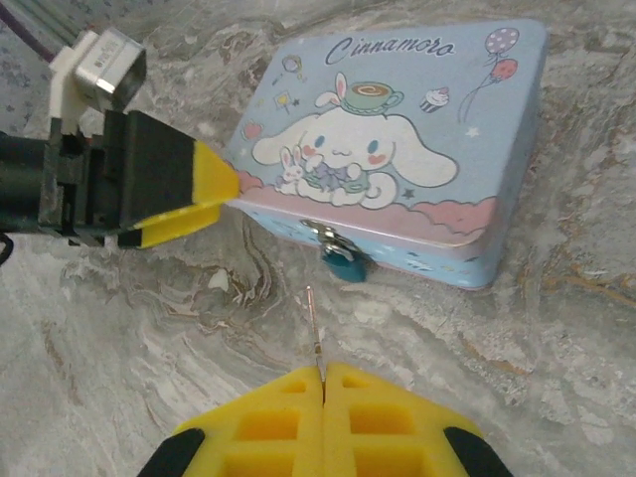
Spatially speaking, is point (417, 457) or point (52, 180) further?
point (52, 180)

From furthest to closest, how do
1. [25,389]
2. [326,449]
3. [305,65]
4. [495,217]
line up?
[25,389], [305,65], [495,217], [326,449]

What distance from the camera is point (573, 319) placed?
19.9 cm

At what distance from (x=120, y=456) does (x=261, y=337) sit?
0.144m

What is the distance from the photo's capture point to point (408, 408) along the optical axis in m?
0.070

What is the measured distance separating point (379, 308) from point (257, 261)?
0.108 m

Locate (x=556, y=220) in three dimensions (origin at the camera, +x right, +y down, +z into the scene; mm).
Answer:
(137, -11, 222)

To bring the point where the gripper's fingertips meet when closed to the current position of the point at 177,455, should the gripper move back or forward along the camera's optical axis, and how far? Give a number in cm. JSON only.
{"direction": "back", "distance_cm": 3.6}

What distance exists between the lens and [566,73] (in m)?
0.255

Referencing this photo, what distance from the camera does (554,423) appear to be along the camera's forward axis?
18.6 centimetres

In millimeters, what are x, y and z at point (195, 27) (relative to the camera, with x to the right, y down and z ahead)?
(-165, -281, 511)

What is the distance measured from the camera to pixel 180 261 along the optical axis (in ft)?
1.131

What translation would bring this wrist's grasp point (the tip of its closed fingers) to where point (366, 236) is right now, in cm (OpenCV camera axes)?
(2.3, -3.7, 10.5)

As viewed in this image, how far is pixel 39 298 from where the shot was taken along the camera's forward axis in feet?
1.375

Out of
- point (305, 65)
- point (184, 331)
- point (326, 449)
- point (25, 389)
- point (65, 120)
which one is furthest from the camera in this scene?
point (25, 389)

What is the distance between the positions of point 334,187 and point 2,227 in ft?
0.598

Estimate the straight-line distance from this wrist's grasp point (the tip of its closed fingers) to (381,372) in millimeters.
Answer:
149

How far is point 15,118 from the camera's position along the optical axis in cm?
68.2

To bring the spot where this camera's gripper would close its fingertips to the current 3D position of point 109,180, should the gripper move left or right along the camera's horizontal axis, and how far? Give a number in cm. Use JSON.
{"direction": "left", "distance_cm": 10.8}

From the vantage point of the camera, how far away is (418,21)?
0.334m

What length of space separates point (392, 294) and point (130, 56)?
221mm

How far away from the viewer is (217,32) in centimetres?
48.1

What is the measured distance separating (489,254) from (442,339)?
6.2cm

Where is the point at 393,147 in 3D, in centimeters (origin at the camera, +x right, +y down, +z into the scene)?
(3.9, -4.8, 20.4)

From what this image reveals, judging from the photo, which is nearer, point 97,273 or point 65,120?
point 65,120

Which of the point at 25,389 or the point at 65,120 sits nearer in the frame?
the point at 65,120
